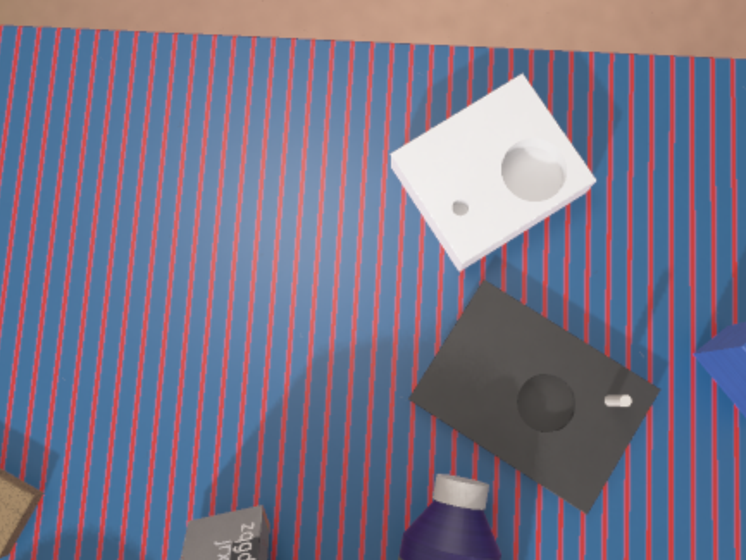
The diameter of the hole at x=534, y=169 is 40 mm.
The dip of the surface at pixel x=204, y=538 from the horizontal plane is 56°.
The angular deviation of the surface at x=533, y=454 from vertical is 90°.
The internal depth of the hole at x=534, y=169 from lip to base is 15 mm.
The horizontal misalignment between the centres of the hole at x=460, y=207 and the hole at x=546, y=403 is 126 mm.
